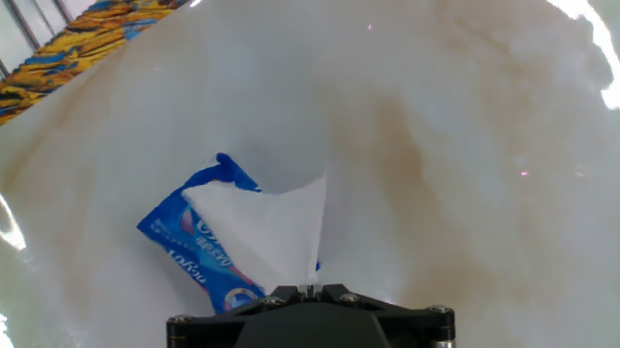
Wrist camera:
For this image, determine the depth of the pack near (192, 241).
That's 14.4 in.
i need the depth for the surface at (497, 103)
Depth: 16.3 in.
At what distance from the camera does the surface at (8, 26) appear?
Roughly 16.5 in from the viewpoint.
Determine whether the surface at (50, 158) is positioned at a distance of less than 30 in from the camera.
Yes.
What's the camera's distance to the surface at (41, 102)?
Its depth is about 16.6 in.
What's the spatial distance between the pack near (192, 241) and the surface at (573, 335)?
It comes to 14.4 in.
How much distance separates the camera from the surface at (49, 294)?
The camera is 16.8 in from the surface at (49, 294).
